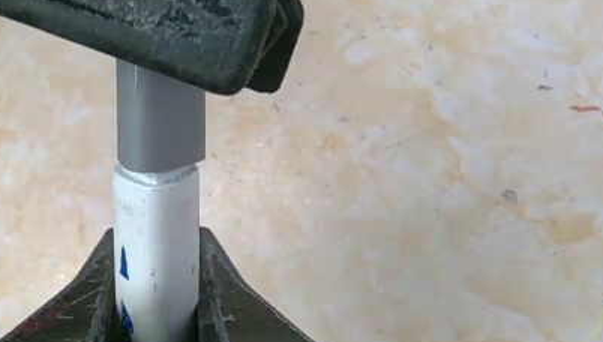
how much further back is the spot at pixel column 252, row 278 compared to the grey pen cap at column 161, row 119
9.3 in
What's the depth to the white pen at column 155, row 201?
3.4 in
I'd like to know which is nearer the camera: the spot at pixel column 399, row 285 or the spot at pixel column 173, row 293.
the spot at pixel column 173, row 293
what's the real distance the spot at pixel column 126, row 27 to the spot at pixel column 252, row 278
10.1 in
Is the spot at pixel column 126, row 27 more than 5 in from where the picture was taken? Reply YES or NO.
NO
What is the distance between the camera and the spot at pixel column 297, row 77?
14.2 in
